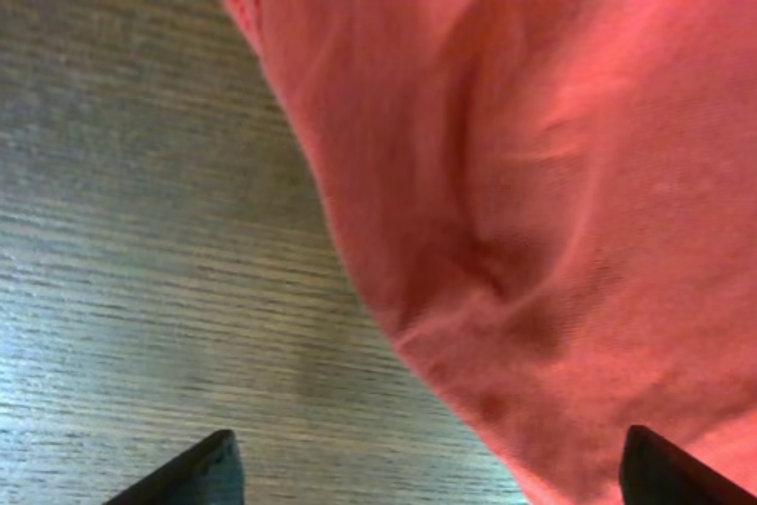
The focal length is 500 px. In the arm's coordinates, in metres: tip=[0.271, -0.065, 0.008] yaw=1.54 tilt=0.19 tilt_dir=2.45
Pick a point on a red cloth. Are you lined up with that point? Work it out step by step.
Red cloth: pixel (620, 174)
Where the gripper would land: (421, 399)
Error right in the picture: about 0.041 m
Error up in the picture: about 0.050 m
Picture right, in the arm's axes = (cos(yaw), sin(yaw)) = (cos(1.54), sin(1.54)) = (0.031, 1.000)
Picture up, in the arm's axes = (-sin(yaw), cos(yaw)) = (-1.000, 0.031)
Move = error right * picture right + error up * picture up = 0.041 * (0.031, 1.000) + 0.050 * (-1.000, 0.031) = (-0.049, 0.043) m
Goal = tip + move = (0.271, -0.065) + (-0.049, 0.043) = (0.222, -0.022) m
Length of the move = sqrt((-0.049)^2 + 0.043^2) = 0.065 m
Lined up (within 0.02 m)? 0.065 >= 0.02, so no
